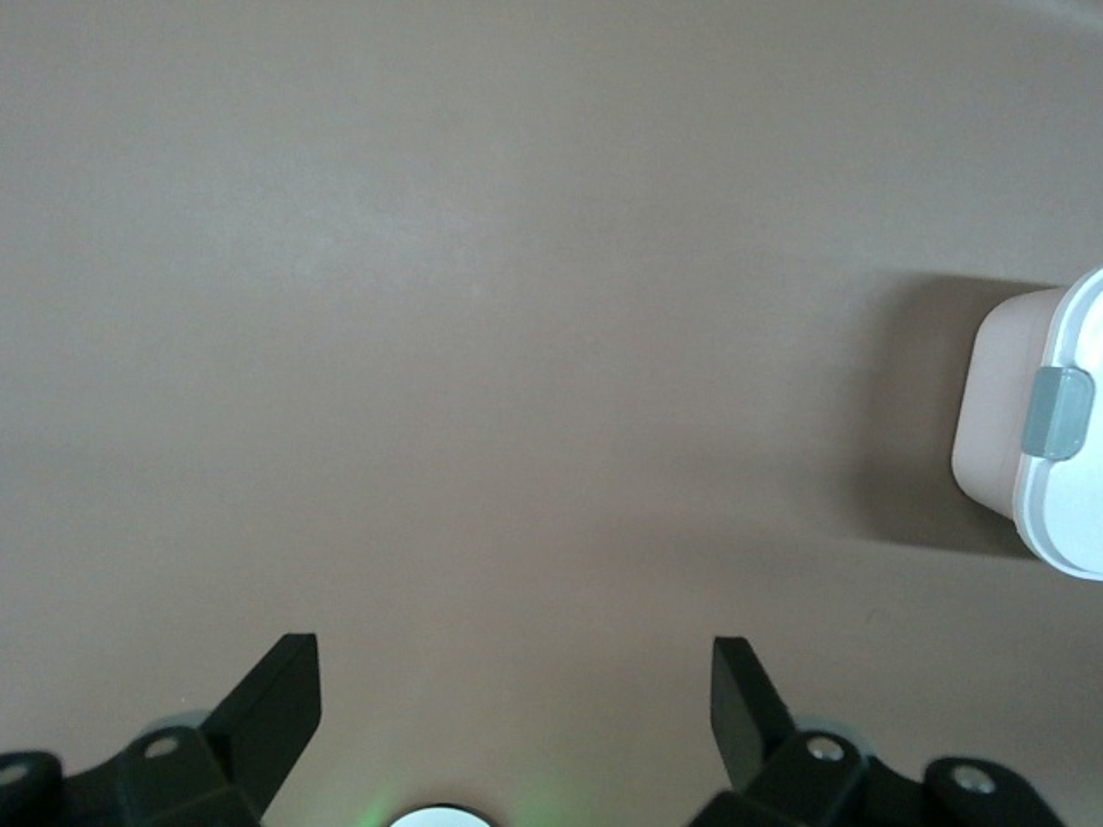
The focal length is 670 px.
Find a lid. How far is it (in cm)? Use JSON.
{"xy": [1059, 486], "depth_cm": 47.5}
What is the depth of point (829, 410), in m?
0.63
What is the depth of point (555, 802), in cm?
68.2
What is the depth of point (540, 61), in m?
0.59
